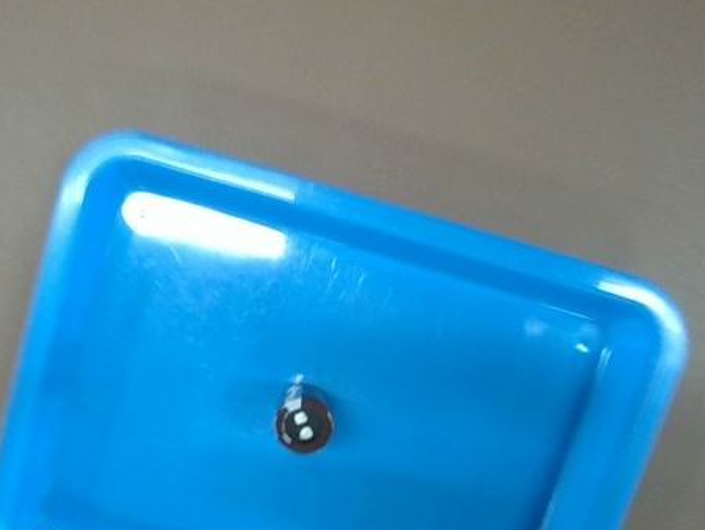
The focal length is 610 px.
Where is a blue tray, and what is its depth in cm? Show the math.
Pixel: (498, 375)
Opposite edges: (22, 348), (619, 524)
Size in pixels = √((619 - 22)² + (524 - 348)²) = 622 px
True size ≈ 33.1 cm
Depth = focal length × true size / size in pixels = 610 × 33.1 / 622 = 32.5 cm
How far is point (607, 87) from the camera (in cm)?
32.1
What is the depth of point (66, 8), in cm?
33.7
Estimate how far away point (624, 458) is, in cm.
31.3
